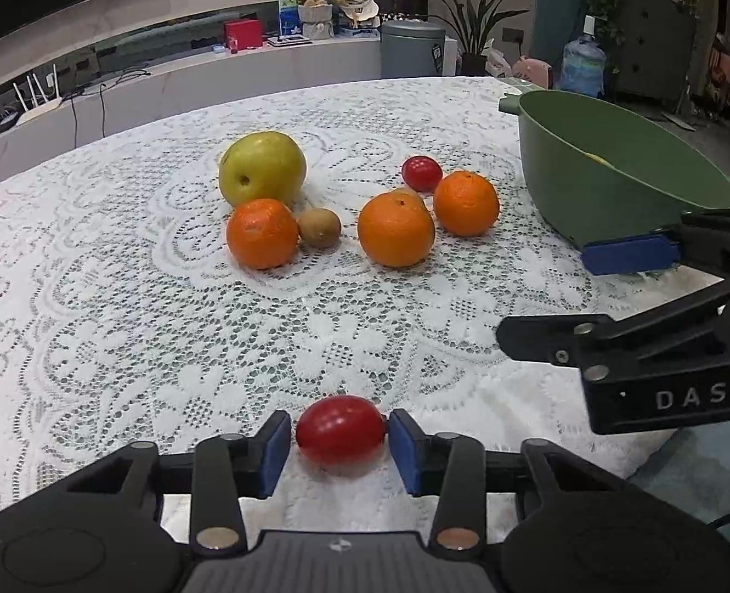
How far from the camera would you say the spot at <99, 103> is? [cm] A rough figure will do. Spell it out.

one hundred twelve centimetres

How far does the spot at <80, 263> lie from the point of view of this shot? [cm] A rough figure will do. Spell it out.

twenty-five centimetres

Depth of the spot at <519, 106> from the viewer? [cm] A rough figure will do. Spell it out.

twenty-six centimetres

How distant is the spot at <99, 103> from the spot at <396, 382>? [cm] A rough figure will do. Spell it out.

one hundred fifty-three centimetres

Depth order question: does the spot at <250, 44> come after the spot at <1, 470> going away from the camera?

yes

What is the depth value of the spot at <350, 33>? [cm] A rough figure will do. Spell it out.

one hundred fifty centimetres

does the spot at <396, 382> exceed 30 centimetres in distance from the camera

no

